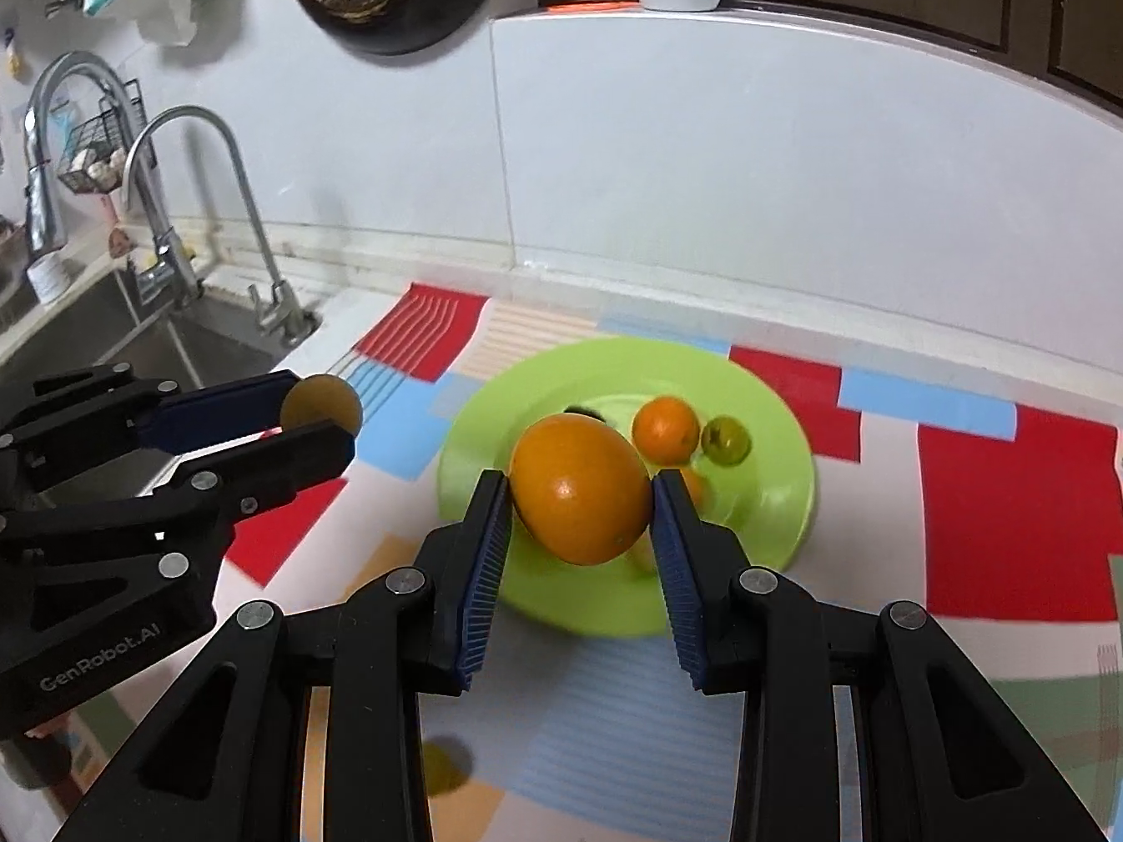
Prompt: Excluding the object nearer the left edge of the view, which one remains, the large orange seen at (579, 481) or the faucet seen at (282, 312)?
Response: the large orange

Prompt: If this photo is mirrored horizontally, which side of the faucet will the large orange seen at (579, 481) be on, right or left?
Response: left

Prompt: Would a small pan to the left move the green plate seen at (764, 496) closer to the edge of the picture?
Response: yes

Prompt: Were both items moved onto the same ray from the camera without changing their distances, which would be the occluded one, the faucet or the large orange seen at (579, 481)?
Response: the faucet

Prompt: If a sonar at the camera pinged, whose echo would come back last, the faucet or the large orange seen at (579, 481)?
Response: the faucet

